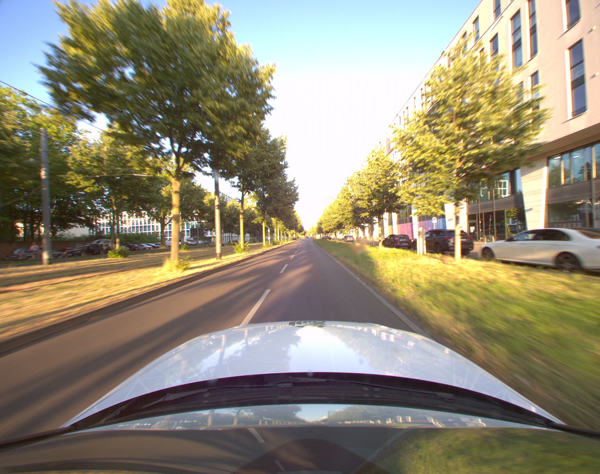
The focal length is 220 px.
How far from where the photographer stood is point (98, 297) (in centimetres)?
541

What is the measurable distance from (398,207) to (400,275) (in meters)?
11.4

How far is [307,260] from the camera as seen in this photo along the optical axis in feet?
46.6

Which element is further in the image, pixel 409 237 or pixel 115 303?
pixel 409 237

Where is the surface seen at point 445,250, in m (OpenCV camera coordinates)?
(8.87, 0.93, 14.10)

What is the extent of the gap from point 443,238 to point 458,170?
6178 mm

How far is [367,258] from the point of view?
12.7m

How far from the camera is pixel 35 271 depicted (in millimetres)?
12101

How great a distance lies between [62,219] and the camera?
115 ft

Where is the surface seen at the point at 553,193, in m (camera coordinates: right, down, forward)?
(19.59, -3.24, 17.61)

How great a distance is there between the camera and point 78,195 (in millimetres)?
32371

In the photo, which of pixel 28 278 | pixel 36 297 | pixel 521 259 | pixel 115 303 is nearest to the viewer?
pixel 115 303

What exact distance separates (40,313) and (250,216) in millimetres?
55243

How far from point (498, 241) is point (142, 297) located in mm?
12832

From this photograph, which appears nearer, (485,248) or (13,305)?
(13,305)

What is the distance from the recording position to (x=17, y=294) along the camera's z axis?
20.4 ft

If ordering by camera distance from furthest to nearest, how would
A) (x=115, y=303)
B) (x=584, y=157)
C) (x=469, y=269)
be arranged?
(x=584, y=157), (x=469, y=269), (x=115, y=303)

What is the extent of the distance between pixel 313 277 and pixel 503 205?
24.4m

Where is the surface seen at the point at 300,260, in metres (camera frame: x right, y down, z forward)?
(-0.21, 1.54, 13.83)

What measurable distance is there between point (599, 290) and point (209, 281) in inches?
395

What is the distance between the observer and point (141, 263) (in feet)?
45.5

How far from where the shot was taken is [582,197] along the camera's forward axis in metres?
15.8
